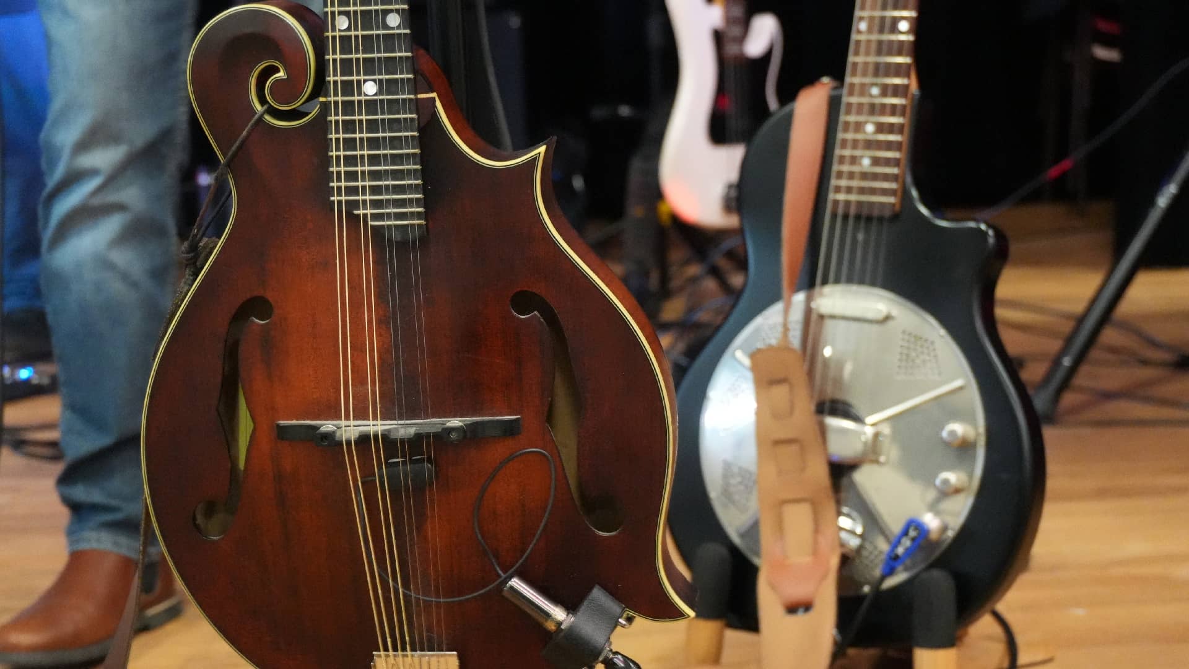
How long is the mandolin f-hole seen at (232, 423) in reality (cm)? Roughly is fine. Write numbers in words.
eleven centimetres
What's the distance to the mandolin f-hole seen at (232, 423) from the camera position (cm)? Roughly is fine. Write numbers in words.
seventy-seven centimetres
